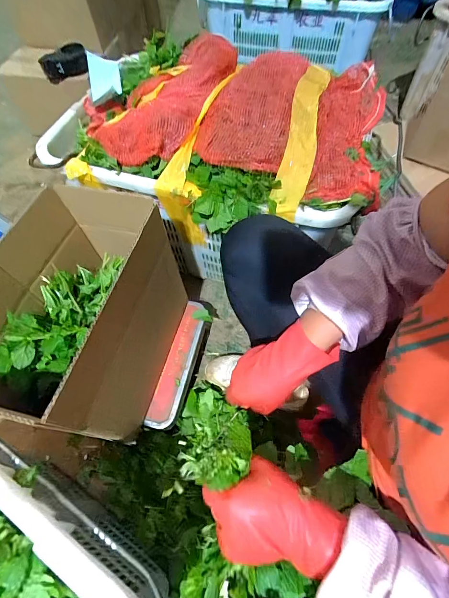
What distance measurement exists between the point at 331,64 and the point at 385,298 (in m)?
1.220

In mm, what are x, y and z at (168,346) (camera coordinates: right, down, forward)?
(-122, 104, 674)

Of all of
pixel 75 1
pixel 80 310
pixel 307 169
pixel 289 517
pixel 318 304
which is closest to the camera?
pixel 289 517

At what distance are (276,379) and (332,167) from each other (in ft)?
1.377

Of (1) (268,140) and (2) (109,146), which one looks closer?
(1) (268,140)

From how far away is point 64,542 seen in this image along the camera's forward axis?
12.83 inches

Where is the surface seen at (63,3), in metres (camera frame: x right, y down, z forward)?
(-0.479, -0.882, 0.923)

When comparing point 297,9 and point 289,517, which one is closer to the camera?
point 289,517

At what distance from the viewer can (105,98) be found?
67.6 centimetres

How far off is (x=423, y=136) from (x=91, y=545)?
3.318ft

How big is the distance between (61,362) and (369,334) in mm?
426

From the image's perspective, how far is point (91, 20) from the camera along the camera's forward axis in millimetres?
922

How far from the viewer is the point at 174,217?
63.3cm

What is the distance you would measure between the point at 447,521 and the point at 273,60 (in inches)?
31.49

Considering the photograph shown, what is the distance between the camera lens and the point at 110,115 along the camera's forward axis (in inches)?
26.87

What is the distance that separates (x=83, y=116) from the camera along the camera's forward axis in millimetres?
690

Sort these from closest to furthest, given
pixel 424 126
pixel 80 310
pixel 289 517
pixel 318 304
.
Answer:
pixel 289 517, pixel 318 304, pixel 80 310, pixel 424 126

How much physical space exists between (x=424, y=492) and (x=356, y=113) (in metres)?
0.689

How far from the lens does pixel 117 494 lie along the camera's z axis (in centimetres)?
62.2

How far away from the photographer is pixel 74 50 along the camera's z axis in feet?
2.874

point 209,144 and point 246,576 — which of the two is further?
point 209,144

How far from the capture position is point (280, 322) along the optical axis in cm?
43.7

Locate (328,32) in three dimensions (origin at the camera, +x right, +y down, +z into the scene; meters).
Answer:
(0.348, -0.891, 1.034)
